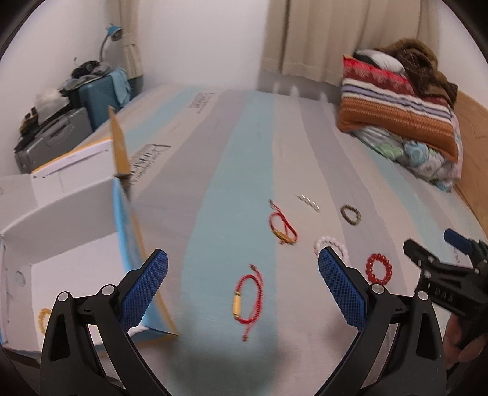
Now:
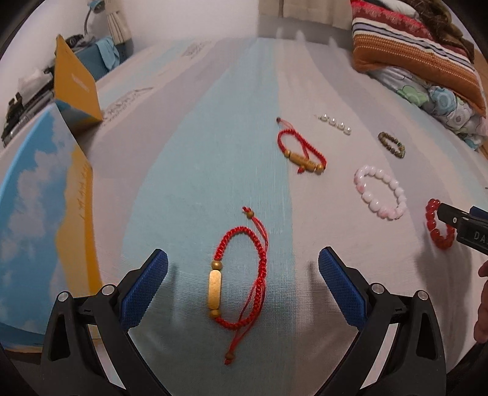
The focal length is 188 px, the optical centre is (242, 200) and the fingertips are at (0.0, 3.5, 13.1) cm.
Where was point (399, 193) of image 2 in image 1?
[344, 254]
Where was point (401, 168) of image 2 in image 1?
[353, 233]
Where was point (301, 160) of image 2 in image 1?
[282, 236]
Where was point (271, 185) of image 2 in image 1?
[265, 252]
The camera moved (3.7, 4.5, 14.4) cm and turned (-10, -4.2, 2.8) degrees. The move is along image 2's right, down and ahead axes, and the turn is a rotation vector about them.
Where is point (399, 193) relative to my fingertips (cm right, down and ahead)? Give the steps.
Match in image 1: (344, 254)
Lens distortion: too large to triangulate
Estimated depth ≈ 16.3 cm
Right of the camera ≈ 18.3 cm
Down from the camera ≈ -0.8 cm
From the fingertips = (right, down, depth) − fingertips = (18.3, -0.8, 16.3) − (0.0, 3.5, 13.1) = (18.3, -4.3, 3.2) cm
Between the fingers? no
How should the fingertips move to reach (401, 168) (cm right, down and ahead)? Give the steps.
Match in image 1: (353, 233)
Lens distortion: too large to triangulate
Estimated depth ≈ 19.6 cm
Right of the camera ≈ 23.0 cm
Down from the camera ≈ -4.7 cm
From the fingertips = (right, down, depth) − fingertips = (23.0, -4.7, 19.6) − (0.0, 3.5, 13.1) = (23.0, -8.2, 6.5) cm
Between the fingers? no
